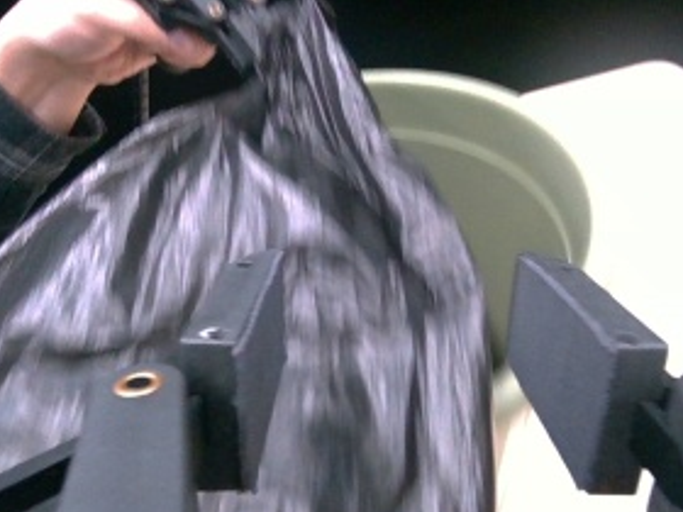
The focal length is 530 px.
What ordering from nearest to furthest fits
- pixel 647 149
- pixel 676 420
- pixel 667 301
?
1. pixel 676 420
2. pixel 667 301
3. pixel 647 149

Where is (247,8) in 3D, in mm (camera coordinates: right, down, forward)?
(-44, -117, 249)

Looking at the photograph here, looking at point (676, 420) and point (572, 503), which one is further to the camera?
point (572, 503)

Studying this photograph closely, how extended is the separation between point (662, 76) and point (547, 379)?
64.7 centimetres

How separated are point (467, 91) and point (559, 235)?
3.22 inches

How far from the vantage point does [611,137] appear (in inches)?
20.82

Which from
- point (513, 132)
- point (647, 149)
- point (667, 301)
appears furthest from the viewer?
point (647, 149)

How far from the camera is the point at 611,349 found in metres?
0.068

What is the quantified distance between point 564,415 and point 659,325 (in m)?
0.339

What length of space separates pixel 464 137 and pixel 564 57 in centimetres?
112.1

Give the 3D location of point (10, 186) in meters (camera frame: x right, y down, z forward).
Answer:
(-0.199, -0.042, 0.320)

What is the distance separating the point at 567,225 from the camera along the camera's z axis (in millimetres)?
213

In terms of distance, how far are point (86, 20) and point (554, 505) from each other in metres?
0.352

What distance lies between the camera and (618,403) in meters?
0.069

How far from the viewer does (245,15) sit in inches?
9.50

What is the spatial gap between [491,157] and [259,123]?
0.112 meters

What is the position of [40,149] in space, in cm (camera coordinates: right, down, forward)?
(-17.6, -6.2, 31.0)

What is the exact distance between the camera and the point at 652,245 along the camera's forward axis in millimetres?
418

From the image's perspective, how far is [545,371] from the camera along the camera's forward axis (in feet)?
0.286

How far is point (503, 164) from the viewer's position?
0.250 m

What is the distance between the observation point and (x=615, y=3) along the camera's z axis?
115.1cm

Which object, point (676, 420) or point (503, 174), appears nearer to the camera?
point (676, 420)

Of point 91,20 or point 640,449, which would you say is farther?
point 91,20
